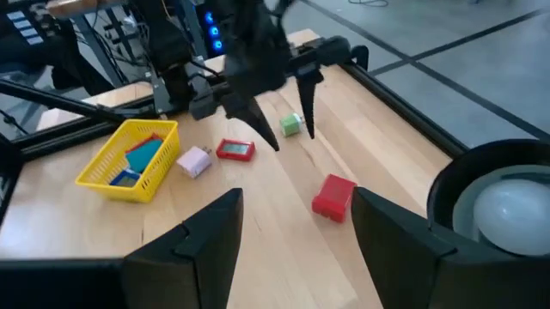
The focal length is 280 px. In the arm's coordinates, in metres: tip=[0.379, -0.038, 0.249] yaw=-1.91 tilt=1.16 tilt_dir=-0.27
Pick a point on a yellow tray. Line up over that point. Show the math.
Yellow tray: at (129, 159)
Where the gripper would land: below the picture
Offset right in the picture ≈ -0.291 m
Offset up in the picture ≈ 0.263 m
Picture right, in the arm's axes = (cos(yaw), sin(yaw)) = (cos(-1.91), sin(-1.91)) = (-0.333, -0.943)
Picture up, in the arm's axes = (-sin(yaw), cos(yaw)) = (0.943, -0.333)
Move = offset right × picture right + offset up × picture up = -0.291 × (-0.333, -0.943) + 0.263 × (0.943, -0.333) = (0.345, 0.187) m
Goal = tip + move = (0.379, -0.038) + (0.345, 0.187) = (0.724, 0.149) m
Distance to move = √(0.345² + 0.187²) = 0.392 m
Lined up already (within 0.02 m)? 0.392 ≥ 0.02, so no
